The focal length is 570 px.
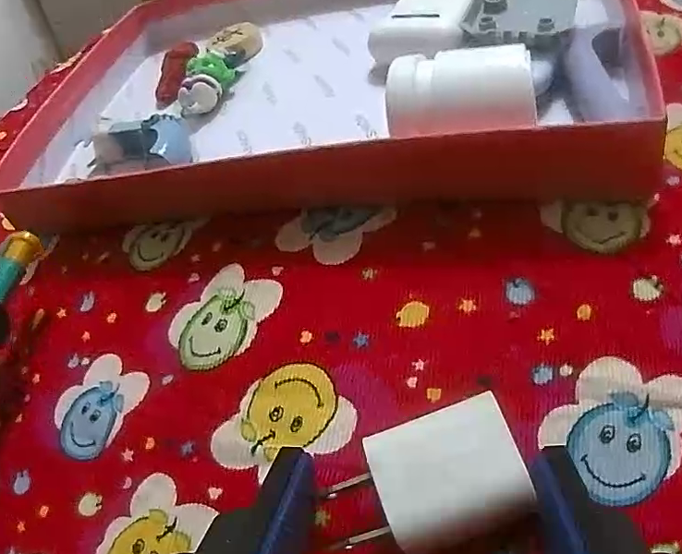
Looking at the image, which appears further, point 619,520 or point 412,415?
point 412,415

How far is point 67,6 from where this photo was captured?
1.342m

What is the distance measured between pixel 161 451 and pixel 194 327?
1.67 inches

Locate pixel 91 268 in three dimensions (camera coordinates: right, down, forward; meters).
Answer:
(-0.104, -0.005, 0.221)

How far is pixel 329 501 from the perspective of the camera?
0.132m

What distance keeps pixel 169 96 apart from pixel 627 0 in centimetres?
22.1

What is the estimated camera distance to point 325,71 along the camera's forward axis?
0.252 m

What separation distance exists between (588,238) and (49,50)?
1731mm

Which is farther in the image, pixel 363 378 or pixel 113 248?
pixel 113 248

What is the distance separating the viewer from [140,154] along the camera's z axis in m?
0.251

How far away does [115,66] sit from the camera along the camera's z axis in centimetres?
31.6

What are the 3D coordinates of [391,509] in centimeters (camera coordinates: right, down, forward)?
(0.9, 4.4, 10.1)

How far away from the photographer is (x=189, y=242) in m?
0.208

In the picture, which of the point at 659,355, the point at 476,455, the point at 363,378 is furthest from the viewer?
the point at 363,378

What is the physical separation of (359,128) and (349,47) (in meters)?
0.070

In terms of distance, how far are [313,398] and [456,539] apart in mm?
62

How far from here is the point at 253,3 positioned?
1.021ft

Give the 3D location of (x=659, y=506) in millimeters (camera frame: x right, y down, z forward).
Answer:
(71, 52, 106)

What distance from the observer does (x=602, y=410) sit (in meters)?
0.125

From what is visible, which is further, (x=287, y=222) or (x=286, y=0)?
(x=286, y=0)

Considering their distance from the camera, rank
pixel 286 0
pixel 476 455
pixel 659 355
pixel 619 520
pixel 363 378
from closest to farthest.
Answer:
pixel 619 520 < pixel 476 455 < pixel 659 355 < pixel 363 378 < pixel 286 0

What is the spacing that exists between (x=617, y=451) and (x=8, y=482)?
7.71 inches

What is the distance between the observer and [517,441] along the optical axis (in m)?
0.128
